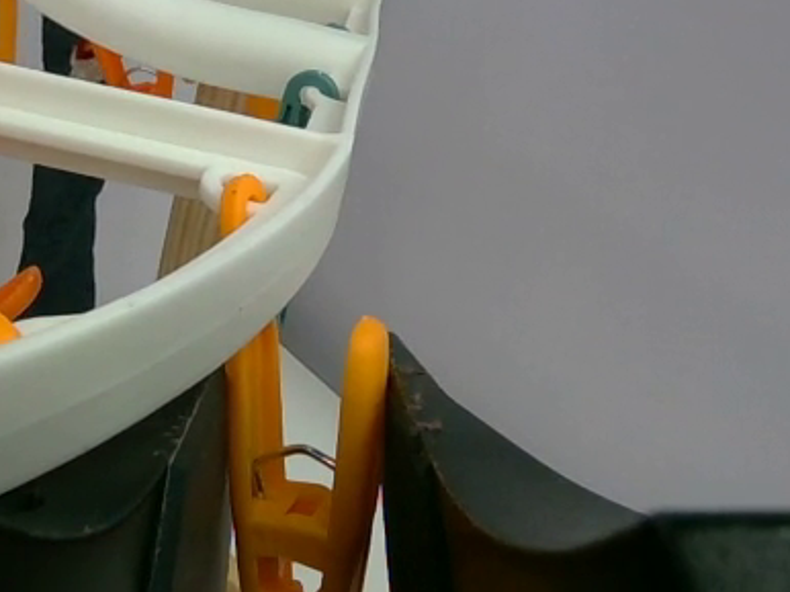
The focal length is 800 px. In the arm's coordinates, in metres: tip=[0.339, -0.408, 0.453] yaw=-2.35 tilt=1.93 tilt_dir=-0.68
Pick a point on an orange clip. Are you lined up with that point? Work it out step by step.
Orange clip: at (318, 496)
Going straight down, the gripper lands at: (302, 354)
Error right in the picture ~ 0.005 m
Error up in the picture ~ -0.026 m
Picture right, in the arm's axes = (cos(yaw), sin(yaw)) = (cos(-2.35), sin(-2.35)) = (-0.703, -0.711)
Picture up, in the arm's axes = (-sin(yaw), cos(yaw)) = (0.711, -0.703)
Move = error right * picture right + error up * picture up = 0.005 * (-0.703, -0.711) + (-0.026) * (0.711, -0.703) = (-0.022, 0.015) m
Target = tip + move = (0.339, -0.408) + (-0.022, 0.015) = (0.317, -0.393) m
Distance to move = sqrt((-0.022)**2 + 0.015**2) = 0.027 m
Lined up (within 0.02 m)? 0.027 >= 0.02, so no
